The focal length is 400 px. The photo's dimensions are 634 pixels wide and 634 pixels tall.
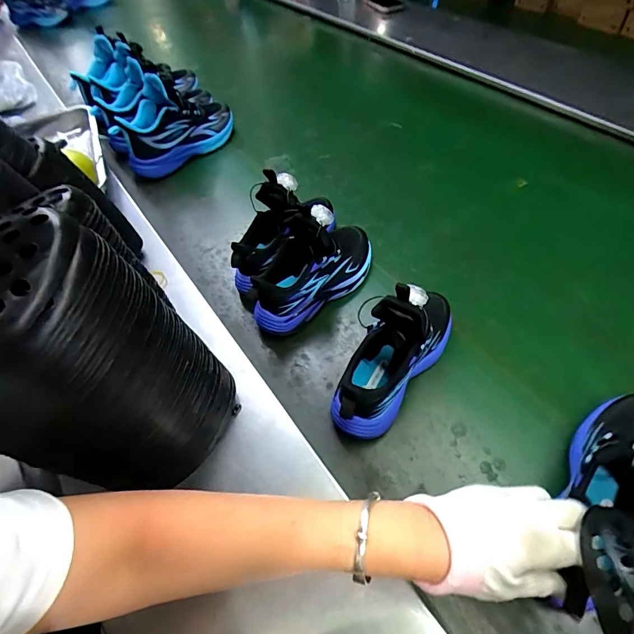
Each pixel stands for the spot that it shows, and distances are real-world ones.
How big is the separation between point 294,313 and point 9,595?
37.0cm

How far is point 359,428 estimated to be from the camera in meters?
0.424

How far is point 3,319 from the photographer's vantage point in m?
0.235

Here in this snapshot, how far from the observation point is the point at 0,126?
0.417 metres

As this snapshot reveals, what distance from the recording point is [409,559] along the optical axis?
270 millimetres

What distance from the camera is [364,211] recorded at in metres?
0.720

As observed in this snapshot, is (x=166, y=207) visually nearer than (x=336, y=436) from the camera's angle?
No

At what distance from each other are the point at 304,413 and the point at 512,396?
0.243 meters

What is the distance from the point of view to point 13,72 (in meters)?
1.170

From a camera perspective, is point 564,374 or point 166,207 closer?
point 564,374

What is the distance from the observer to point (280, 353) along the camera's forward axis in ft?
1.742

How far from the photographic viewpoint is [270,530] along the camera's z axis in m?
0.276

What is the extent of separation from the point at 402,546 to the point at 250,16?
132.2cm

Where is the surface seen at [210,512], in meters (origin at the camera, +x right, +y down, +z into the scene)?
(-0.074, 0.136, 0.281)

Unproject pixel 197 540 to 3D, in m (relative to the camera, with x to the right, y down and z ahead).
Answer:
(-0.080, 0.150, 0.269)

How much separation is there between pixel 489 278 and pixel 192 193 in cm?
55.6

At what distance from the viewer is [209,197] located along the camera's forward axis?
0.768 meters

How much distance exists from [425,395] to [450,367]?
0.052 meters

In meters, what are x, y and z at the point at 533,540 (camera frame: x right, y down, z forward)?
(0.143, 0.148, 0.265)

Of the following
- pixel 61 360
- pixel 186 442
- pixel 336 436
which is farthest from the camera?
pixel 336 436

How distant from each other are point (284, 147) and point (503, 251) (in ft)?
1.861

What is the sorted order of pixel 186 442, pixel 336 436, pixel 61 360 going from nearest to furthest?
1. pixel 61 360
2. pixel 186 442
3. pixel 336 436

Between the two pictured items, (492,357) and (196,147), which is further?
(196,147)
